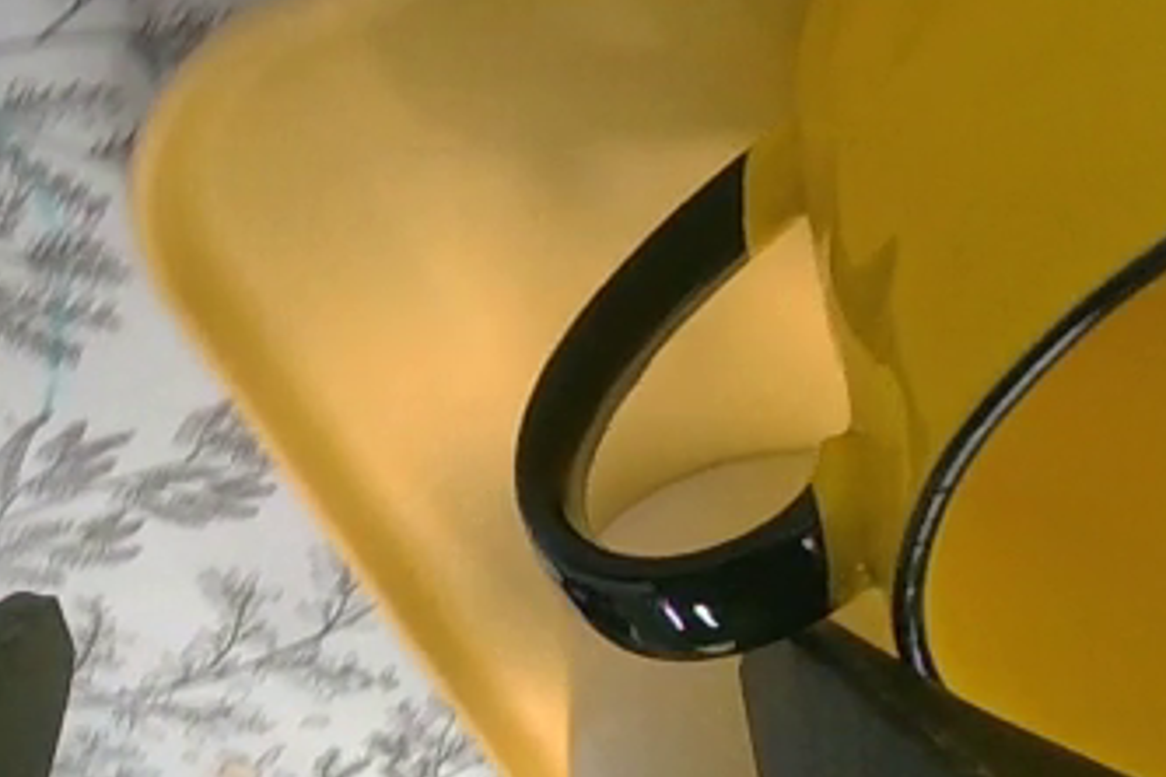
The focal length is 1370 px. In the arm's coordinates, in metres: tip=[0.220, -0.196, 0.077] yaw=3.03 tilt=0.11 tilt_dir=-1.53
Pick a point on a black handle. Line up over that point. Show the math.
Black handle: at (726, 600)
Spot straight below the gripper: (415, 256)
Gap right in the picture ≈ 0.031 m
Gap up in the picture ≈ 0.016 m (measured parallel to the ground, though from here the point appears below the landing spot)
Picture right, in the arm's axes = (cos(yaw), sin(yaw)) = (cos(3.03), sin(3.03)) = (-0.994, 0.111)
Picture up, in the arm's axes = (-sin(yaw), cos(yaw)) = (-0.111, -0.994)
Move = gap right × picture right + gap up × picture up = 0.031 × (-0.994, 0.111) + 0.016 × (-0.111, -0.994) = (-0.033, -0.012) m
Target = tip + move = (0.220, -0.196) + (-0.033, -0.012) = (0.187, -0.208) m
Distance to move = √((-0.033)² + (-0.012)²) = 0.035 m
Lined up before the move (within 0.02 m)? 0.035 ≥ 0.02, so no
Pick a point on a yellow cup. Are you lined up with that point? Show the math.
Yellow cup: at (1164, 155)
Spot straight below the gripper: (415, 256)
Gap right in the picture ≈ 0.057 m
Gap up in the picture ≈ 0.064 m
Picture right, in the arm's axes = (cos(yaw), sin(yaw)) = (cos(3.03), sin(3.03)) = (-0.994, 0.111)
Picture up, in the arm's axes = (-sin(yaw), cos(yaw)) = (-0.111, -0.994)
Move = gap right × picture right + gap up × picture up = 0.057 × (-0.994, 0.111) + 0.064 × (-0.111, -0.994) = (-0.064, -0.057) m
Target = tip + move = (0.220, -0.196) + (-0.064, -0.057) = (0.156, -0.253) m
Distance to move = √((-0.064)² + (-0.057)²) = 0.086 m
Lined up (within 0.02 m)? 0.086 ≥ 0.02, so no
